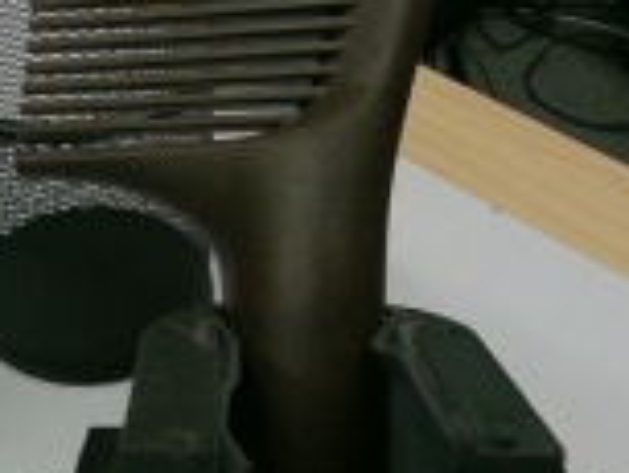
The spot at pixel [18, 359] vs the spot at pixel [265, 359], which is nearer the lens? The spot at pixel [265, 359].
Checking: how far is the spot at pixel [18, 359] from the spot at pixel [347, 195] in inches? Around 8.6 inches, point to point.
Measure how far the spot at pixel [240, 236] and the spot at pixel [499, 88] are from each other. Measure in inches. The distance is about 64.6 inches.
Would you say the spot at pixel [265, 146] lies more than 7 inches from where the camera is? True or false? false
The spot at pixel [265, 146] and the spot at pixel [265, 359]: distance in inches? Close to 0.8 inches.
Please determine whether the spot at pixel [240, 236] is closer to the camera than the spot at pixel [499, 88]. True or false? true
